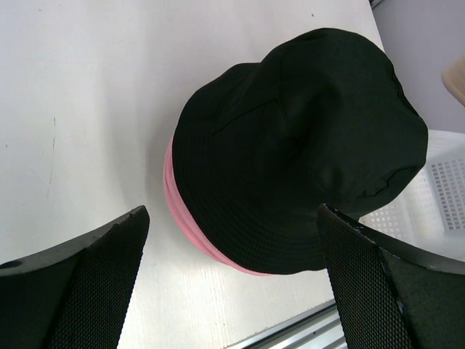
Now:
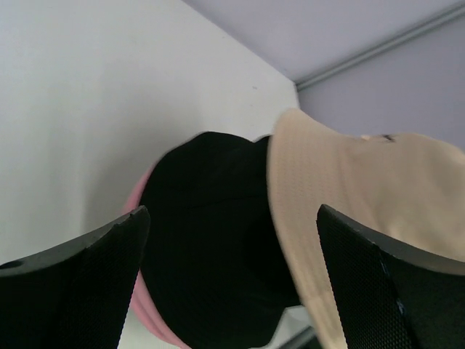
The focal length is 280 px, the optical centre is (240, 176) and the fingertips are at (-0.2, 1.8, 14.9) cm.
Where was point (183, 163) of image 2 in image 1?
[210, 95]
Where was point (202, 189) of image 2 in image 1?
[223, 114]
